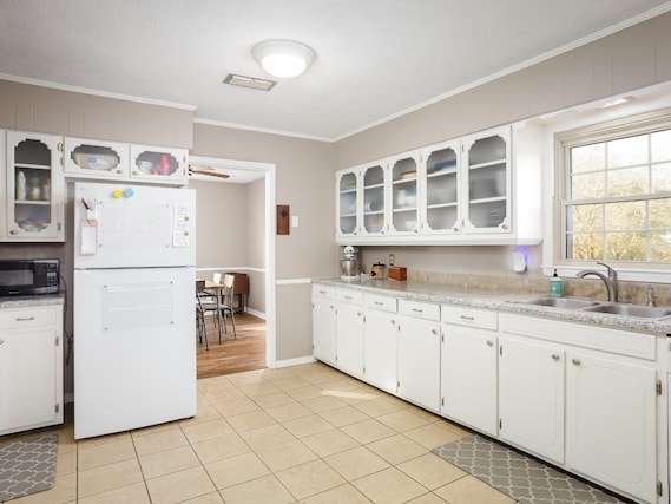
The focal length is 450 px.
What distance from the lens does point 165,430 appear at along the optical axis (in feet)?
10.5

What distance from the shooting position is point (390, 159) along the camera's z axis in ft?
13.7

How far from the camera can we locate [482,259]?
3629 millimetres

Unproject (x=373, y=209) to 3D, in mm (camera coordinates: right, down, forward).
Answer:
(377, -420, 4491)

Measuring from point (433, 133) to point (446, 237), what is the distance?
0.87 meters

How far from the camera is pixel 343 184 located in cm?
493

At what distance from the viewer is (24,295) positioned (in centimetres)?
330

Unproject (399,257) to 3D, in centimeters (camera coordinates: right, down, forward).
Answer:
(65, 6, 459)

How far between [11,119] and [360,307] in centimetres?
300

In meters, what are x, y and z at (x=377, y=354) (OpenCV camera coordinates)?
(0.36, 0.87, 3.83)

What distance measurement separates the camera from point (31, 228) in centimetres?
340

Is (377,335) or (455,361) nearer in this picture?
(455,361)

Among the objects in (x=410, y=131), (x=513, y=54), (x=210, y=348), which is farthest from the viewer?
(x=210, y=348)

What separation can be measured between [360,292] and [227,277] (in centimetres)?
335

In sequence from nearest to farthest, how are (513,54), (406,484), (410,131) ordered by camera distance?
(406,484) < (513,54) < (410,131)

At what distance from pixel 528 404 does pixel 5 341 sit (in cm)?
329

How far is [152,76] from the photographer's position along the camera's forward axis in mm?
3248

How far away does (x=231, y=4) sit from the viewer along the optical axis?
230 centimetres

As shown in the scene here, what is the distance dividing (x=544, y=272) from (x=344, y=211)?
90.0 inches

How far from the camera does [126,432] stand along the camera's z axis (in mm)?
3156

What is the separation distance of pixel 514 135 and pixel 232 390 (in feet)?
10.1

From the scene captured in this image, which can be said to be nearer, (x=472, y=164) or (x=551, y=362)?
(x=551, y=362)
